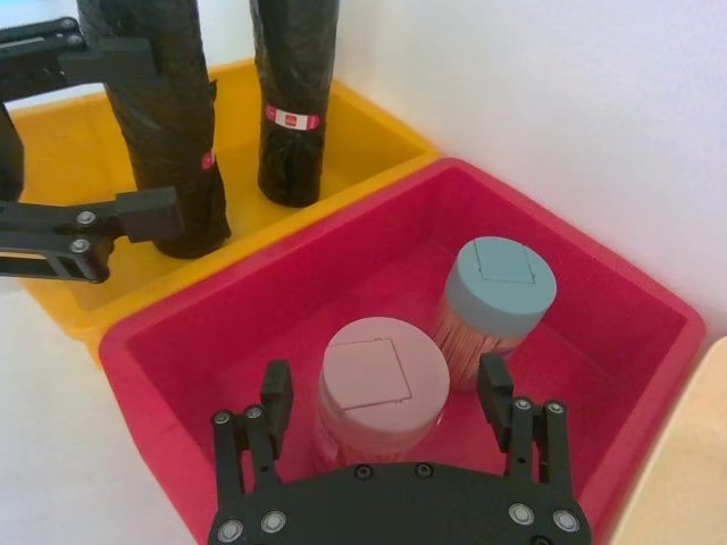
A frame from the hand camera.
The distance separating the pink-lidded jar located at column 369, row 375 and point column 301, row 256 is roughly 0.084 meters.
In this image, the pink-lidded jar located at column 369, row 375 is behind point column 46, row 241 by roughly 0.037 meters.
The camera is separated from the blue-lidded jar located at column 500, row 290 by 0.202 meters.
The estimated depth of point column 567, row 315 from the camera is 0.272 meters.
